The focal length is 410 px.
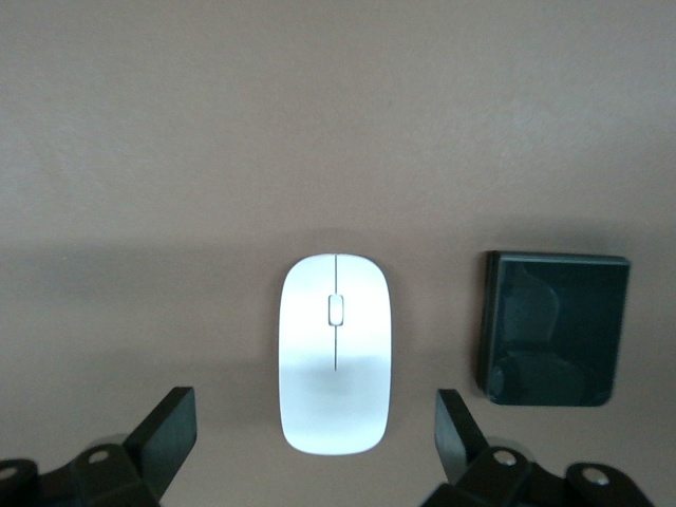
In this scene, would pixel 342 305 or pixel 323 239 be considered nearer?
pixel 342 305

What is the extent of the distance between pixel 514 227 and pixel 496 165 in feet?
0.12

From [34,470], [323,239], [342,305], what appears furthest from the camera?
[323,239]

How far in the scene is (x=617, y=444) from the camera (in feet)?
0.80

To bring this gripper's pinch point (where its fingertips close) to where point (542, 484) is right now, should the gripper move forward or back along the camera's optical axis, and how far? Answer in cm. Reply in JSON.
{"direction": "back", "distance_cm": 6.3}

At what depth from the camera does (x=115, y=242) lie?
0.708 ft

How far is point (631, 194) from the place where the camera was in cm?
22.4

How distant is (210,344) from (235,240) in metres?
0.06

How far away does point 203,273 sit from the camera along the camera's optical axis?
0.721ft

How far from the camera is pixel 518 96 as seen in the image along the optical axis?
21.4 cm

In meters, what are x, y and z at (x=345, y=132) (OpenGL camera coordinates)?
(0.002, 0.065, -0.213)

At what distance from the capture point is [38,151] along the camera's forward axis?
0.21 m

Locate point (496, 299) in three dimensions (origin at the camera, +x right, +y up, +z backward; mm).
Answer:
(83, -22, -217)

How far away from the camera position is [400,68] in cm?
21.0

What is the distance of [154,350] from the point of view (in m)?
0.22

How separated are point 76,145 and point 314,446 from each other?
0.652 feet

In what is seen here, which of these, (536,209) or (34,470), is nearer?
(34,470)

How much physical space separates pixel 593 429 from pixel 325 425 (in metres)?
0.16

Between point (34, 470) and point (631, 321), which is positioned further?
point (631, 321)

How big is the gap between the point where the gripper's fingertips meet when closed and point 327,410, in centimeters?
4.6

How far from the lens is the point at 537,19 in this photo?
210mm

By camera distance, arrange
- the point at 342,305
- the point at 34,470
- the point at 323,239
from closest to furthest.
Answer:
the point at 34,470 < the point at 342,305 < the point at 323,239

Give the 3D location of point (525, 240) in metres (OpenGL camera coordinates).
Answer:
(0.101, 0.010, -0.225)

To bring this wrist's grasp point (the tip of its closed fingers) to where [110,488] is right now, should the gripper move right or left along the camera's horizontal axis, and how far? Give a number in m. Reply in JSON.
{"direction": "left", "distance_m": 0.040}

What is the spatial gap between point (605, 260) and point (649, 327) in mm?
58

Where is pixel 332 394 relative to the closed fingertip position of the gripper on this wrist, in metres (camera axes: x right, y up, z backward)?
(0.006, -0.006, -0.041)

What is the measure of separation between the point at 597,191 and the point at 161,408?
23.5 centimetres
